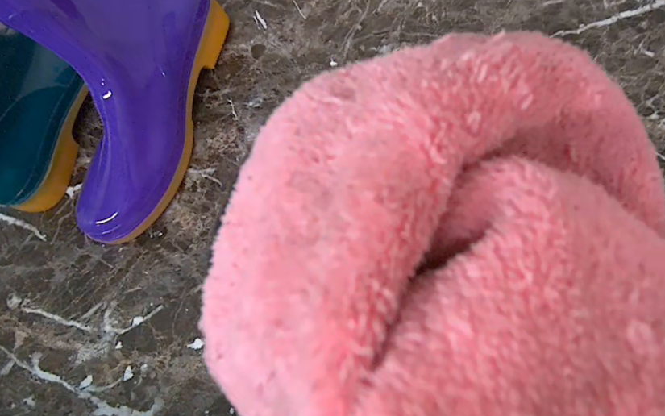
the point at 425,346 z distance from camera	6.7 cm
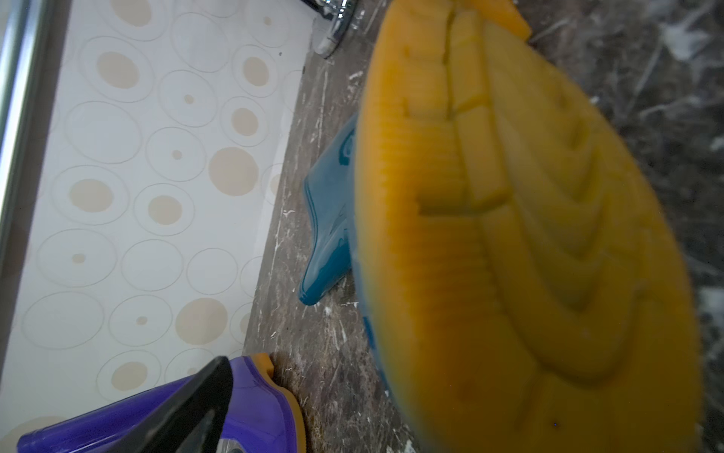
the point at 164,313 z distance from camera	55.4 cm
